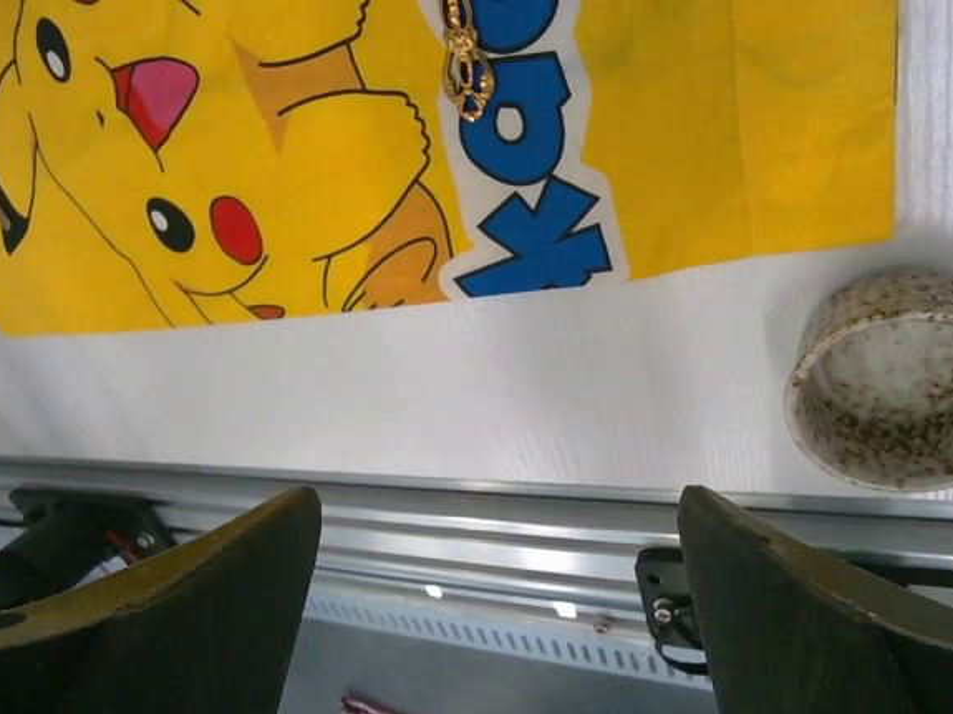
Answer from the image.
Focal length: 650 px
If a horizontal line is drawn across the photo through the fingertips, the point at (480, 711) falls below it.
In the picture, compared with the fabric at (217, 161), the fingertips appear lower.
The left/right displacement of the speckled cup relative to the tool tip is 0.152 m right.
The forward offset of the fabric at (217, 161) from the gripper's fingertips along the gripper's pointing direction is 0.198 m.
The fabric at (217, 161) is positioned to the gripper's left.
